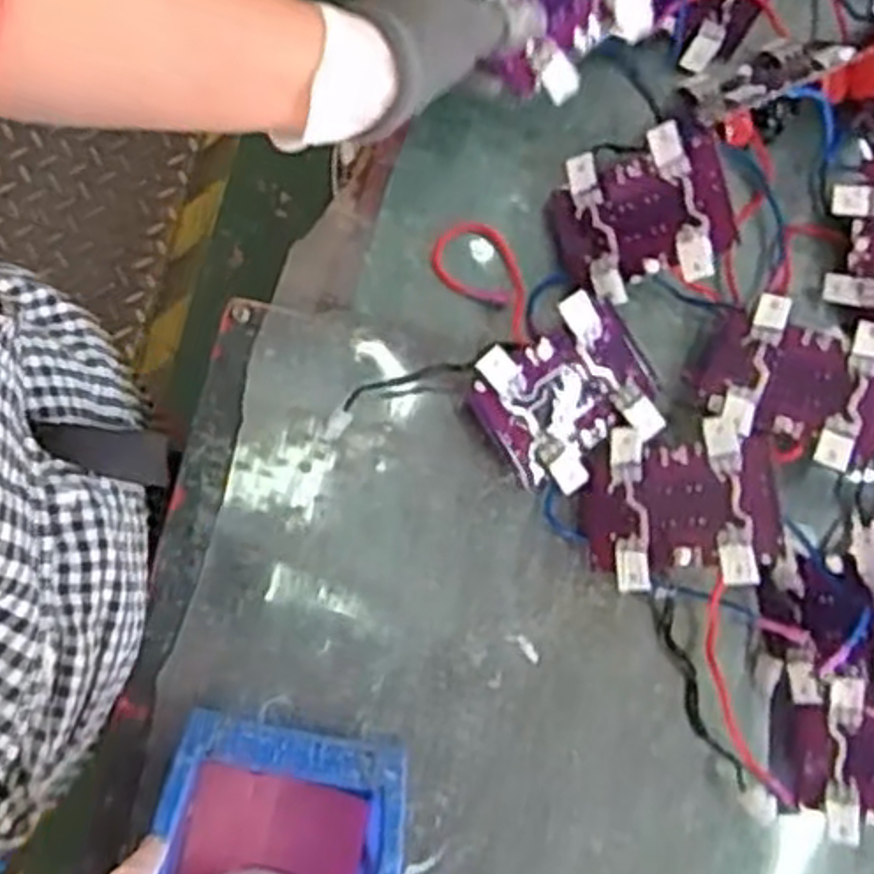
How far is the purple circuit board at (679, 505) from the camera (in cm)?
57.0
